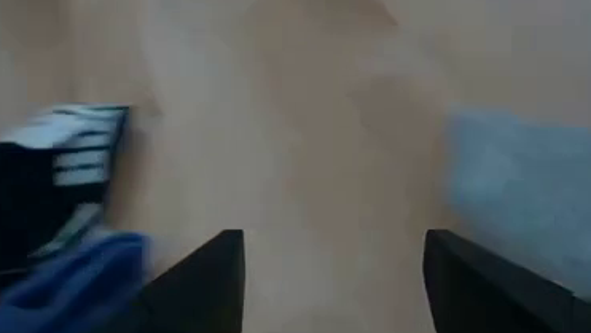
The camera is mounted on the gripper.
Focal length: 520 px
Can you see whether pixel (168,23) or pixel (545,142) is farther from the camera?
pixel (168,23)
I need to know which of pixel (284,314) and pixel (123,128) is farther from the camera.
pixel (123,128)
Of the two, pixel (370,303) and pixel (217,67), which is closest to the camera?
pixel (370,303)
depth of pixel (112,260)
19.2 centimetres
